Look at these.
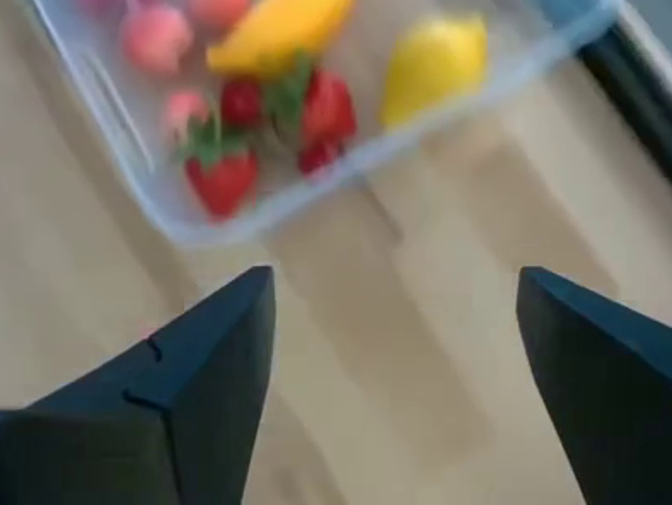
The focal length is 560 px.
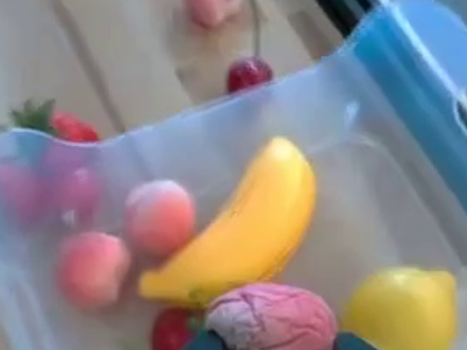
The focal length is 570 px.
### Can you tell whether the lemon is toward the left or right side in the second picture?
right

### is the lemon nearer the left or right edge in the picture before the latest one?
right

